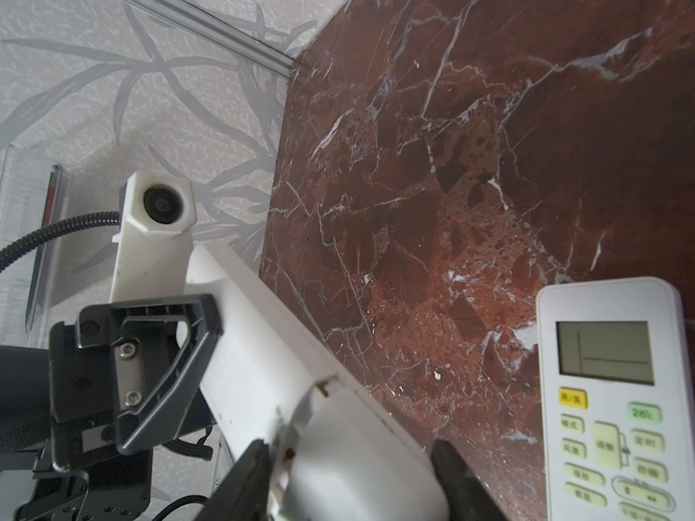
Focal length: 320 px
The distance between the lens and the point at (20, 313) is 0.464 meters.
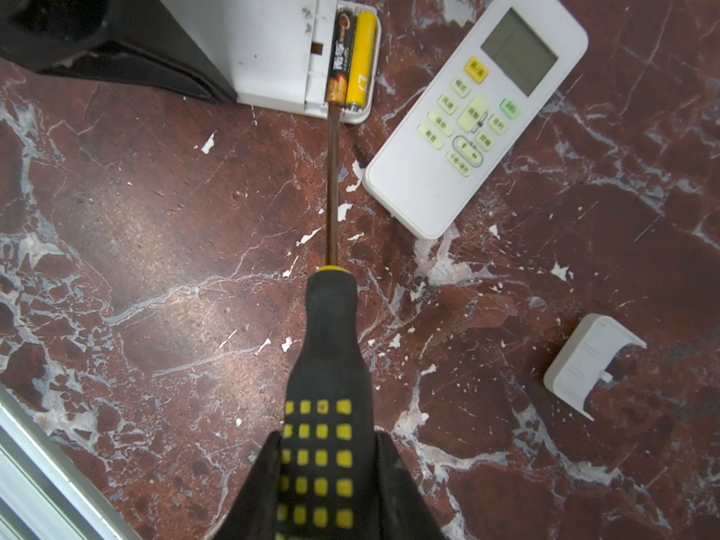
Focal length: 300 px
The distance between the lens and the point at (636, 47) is 0.202 meters.
